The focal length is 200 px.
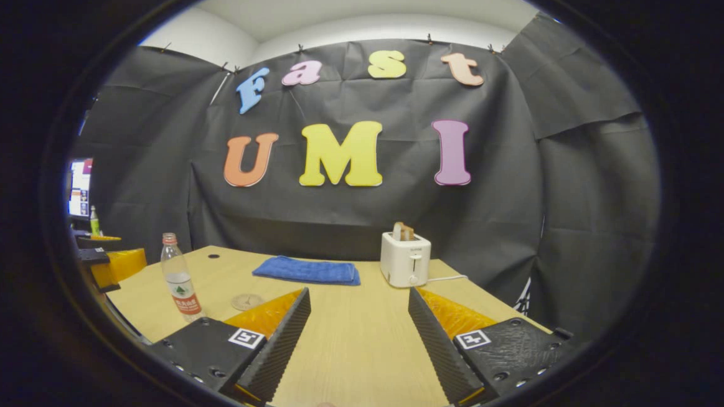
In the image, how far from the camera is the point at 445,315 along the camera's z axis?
0.098 m

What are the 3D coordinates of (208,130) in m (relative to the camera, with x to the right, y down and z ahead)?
(-1.006, -0.535, 0.940)

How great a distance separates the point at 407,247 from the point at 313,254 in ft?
1.541

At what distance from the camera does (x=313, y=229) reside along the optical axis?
83.6 cm

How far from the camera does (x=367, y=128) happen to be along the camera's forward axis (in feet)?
2.691

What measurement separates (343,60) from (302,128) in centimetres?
54.7

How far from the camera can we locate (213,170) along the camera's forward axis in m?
0.897

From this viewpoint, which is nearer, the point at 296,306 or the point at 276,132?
the point at 296,306

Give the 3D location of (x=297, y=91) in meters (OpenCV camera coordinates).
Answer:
(-0.358, -0.696, 0.901)

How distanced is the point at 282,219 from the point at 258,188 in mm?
220

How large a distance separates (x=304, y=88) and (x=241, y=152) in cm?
52.9

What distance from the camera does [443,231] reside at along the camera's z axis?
776mm

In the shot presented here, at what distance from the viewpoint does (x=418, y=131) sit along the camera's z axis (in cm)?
77.6

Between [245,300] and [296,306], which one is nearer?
[296,306]

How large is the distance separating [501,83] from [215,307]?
4.875 feet

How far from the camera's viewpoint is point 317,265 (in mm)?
714

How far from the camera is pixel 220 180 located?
89.1cm

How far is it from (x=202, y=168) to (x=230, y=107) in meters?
0.487

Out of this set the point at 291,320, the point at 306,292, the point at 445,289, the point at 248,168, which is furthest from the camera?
the point at 248,168

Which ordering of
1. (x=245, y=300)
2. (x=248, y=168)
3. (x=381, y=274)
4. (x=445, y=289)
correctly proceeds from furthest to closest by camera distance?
1. (x=248, y=168)
2. (x=381, y=274)
3. (x=445, y=289)
4. (x=245, y=300)

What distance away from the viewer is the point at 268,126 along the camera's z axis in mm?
918

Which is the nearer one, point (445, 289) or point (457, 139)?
point (445, 289)

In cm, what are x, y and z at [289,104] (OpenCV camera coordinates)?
(-38.9, -60.0, 90.5)
